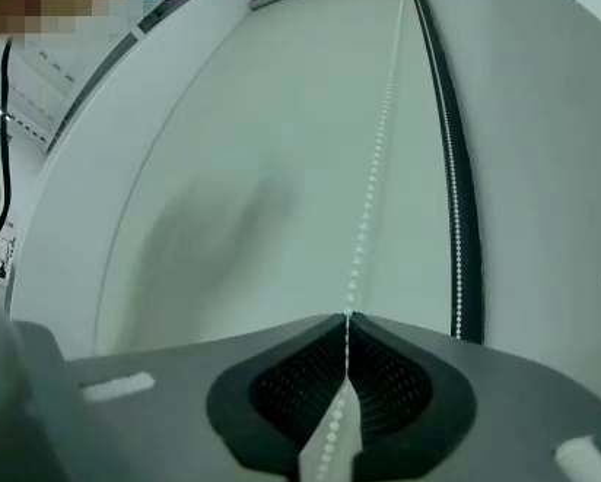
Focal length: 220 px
For point (x=404, y=368) versus point (x=279, y=40), closer to the camera is point (x=404, y=368).
The direct distance between point (x=279, y=40) and point (x=159, y=297) works out to 66.3 cm.
Seen from the camera, of point (x=159, y=297) and point (x=305, y=384) the further one is point (x=159, y=297).
Ranking point (x=382, y=181) and point (x=267, y=154) by depth, the farther comes out as point (x=267, y=154).
The distance from point (x=305, y=384) to point (x=382, y=181) is 24.0 cm.
Point (x=264, y=320) has a depth from the camera of 28.2 cm.
